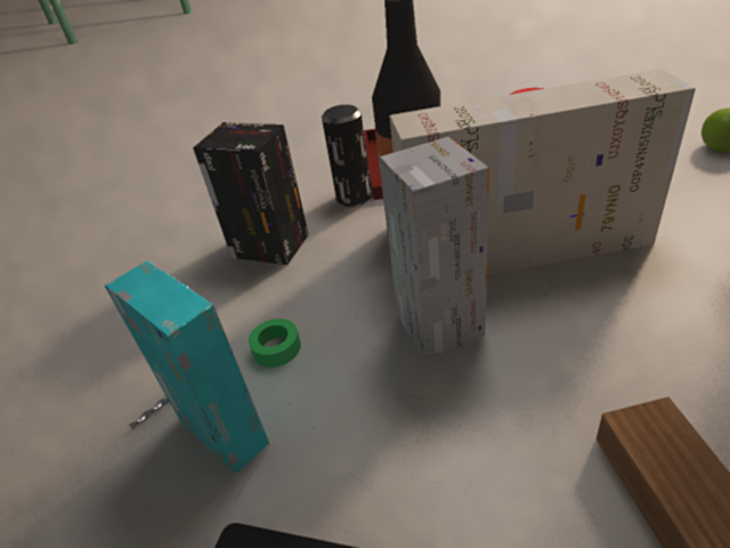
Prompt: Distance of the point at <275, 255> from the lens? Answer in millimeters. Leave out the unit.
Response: 686

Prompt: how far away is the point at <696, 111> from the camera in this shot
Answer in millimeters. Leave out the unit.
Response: 879

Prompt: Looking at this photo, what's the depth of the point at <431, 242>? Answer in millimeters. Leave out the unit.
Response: 457

